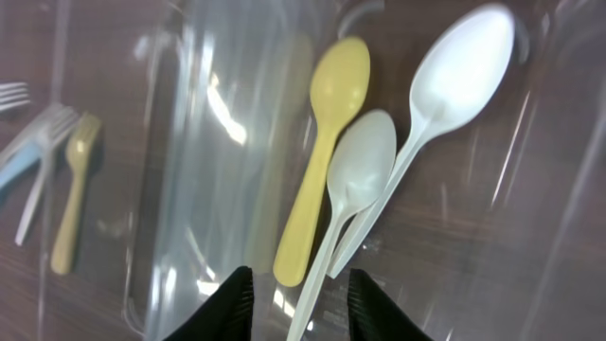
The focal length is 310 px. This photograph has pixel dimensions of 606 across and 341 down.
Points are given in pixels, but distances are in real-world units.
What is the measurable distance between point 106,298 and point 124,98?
0.183 m

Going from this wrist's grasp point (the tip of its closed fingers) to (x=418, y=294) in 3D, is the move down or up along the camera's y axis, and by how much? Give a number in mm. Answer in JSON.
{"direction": "down", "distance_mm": 41}

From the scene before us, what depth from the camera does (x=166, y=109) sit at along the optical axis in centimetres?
24.1

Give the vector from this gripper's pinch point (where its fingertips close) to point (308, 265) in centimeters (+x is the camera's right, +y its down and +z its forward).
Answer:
(0.6, 2.9, 11.0)

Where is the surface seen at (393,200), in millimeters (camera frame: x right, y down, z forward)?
(57, 19, 186)

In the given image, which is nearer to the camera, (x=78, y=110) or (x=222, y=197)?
(x=222, y=197)

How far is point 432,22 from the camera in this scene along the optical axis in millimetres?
172

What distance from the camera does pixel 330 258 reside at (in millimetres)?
197

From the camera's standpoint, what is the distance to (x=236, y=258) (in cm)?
22.8

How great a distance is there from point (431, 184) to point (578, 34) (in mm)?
101

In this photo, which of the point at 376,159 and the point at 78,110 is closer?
the point at 376,159

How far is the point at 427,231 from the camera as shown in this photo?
181mm

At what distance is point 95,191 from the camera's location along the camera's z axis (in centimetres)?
27.5

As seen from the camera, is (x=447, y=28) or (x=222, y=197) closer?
(x=447, y=28)

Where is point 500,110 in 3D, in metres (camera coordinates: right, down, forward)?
(0.108, -0.032, 0.164)

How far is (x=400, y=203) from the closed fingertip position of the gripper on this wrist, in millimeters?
110

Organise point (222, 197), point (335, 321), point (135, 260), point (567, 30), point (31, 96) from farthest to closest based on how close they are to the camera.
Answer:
point (31, 96) → point (135, 260) → point (222, 197) → point (335, 321) → point (567, 30)

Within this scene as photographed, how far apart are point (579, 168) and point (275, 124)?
0.558ft

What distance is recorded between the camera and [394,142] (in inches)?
6.99

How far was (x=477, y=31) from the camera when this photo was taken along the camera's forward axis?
0.149 m

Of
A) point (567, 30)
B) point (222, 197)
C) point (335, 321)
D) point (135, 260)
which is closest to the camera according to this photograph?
point (567, 30)

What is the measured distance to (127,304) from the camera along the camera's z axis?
27.1 centimetres

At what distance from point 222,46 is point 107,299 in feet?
0.813

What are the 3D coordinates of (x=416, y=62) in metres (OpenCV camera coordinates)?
(0.067, -0.061, 0.176)

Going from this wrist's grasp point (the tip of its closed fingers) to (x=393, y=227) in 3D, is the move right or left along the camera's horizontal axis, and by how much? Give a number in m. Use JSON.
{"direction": "right", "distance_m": 0.057}

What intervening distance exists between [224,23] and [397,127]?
14.0cm

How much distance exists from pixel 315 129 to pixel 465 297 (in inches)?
5.27
